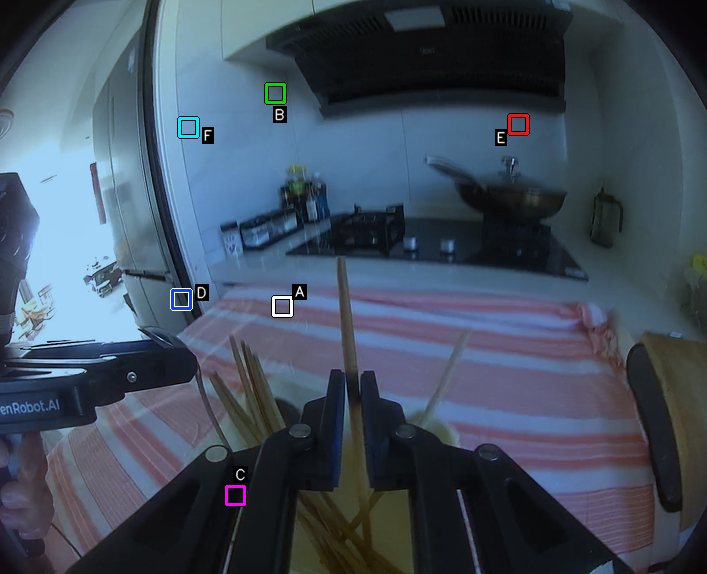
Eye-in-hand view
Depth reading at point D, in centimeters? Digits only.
80.6
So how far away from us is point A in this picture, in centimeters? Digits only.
56.9
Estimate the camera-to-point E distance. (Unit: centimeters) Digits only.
64.0
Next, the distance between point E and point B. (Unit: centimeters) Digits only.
94.6
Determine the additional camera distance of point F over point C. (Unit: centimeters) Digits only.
50.9
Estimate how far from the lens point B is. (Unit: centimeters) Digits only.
84.1
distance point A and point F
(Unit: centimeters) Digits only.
62.4
